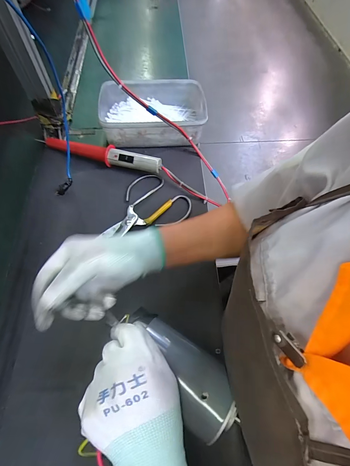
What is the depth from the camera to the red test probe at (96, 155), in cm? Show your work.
Edges: (45, 139), (160, 169)
Real size across the line of sight ≈ 24.7 cm
Apparent size = √((160 − 45)² + (169 − 139)²) = 119 px
Focal length ≈ 250 px
Depth = focal length × real size / apparent size = 250 × 24.7 / 119 = 51.9 cm
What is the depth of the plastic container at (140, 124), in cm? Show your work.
Edges: (97, 114), (207, 112)
Real size across the line of sight ≈ 24.6 cm
Apparent size = √((207 − 97)² + (114 − 112)²) = 110 px
Depth = focal length × real size / apparent size = 250 × 24.6 / 110 = 55.9 cm
